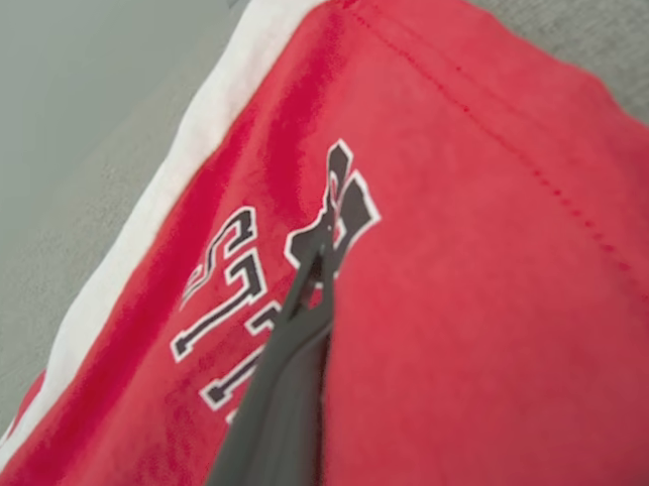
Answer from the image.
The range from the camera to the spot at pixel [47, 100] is 59.7 centimetres.
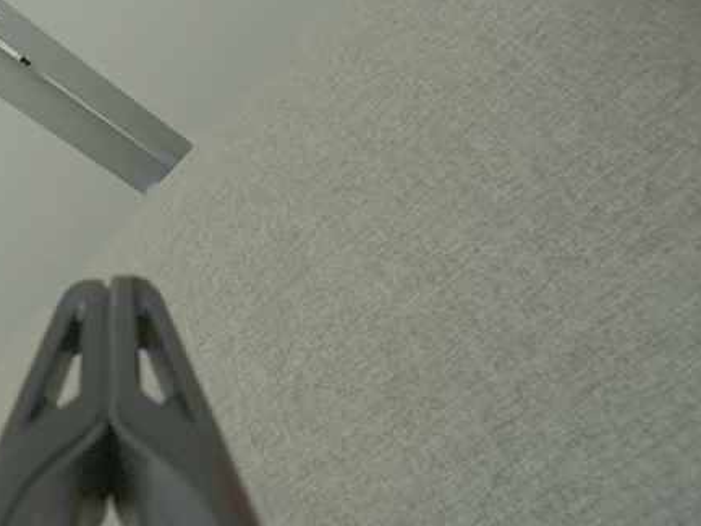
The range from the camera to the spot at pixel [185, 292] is 35.2 centimetres.
